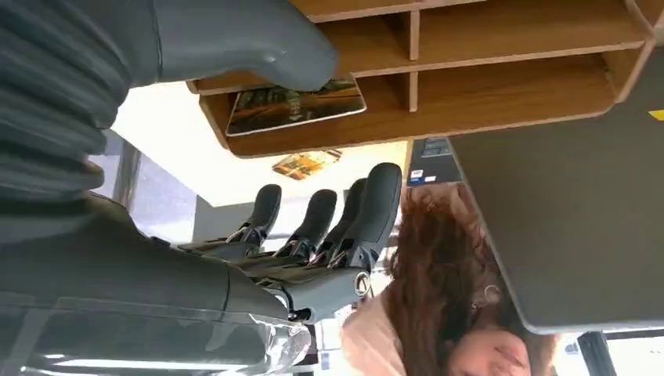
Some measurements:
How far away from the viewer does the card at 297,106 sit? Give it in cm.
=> 13.9
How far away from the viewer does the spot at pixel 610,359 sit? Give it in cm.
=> 285.5
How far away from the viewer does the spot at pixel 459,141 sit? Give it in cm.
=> 25.3
